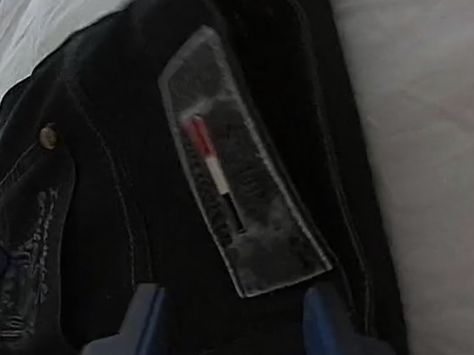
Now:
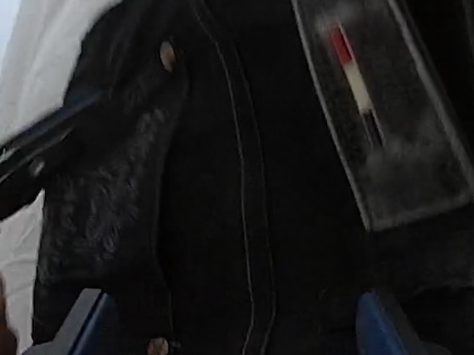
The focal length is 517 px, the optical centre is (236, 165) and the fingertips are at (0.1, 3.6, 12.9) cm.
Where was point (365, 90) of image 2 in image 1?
[223, 177]
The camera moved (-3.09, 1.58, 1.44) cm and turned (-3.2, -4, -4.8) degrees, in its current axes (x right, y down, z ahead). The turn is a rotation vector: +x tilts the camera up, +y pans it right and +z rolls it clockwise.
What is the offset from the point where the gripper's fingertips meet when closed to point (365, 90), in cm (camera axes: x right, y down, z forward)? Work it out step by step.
Match in image 1: (223, 177)
Lens distortion: small
Without the rotation = (223, 177) rotated by (3.2, 4, 4.8) degrees = (259, 149)
Parallax in x = 259 − 365 = -106 px
Pixels from centre = 259 − 236 = 23 px
Depth = (focal length × move right − pixels from centre × move ahead) ÷ parallax = (517 × (-3.09) − 23 × 1.44) ÷ (-106) = (-1597.53 − 33.12) ÷ (-106) = -1630.65 ÷ (-106) = 15.4 cm
Right of the camera ≈ 4.0 cm
Down from the camera ≈ -2.3 cm
Offset = (right, down, depth) − fingertips = (4.0, -2.3, 15.4) − (0.1, 3.6, 12.9) = (3.9, -5.9, 2.5) cm
Would the fingertips close on that exact spot? no
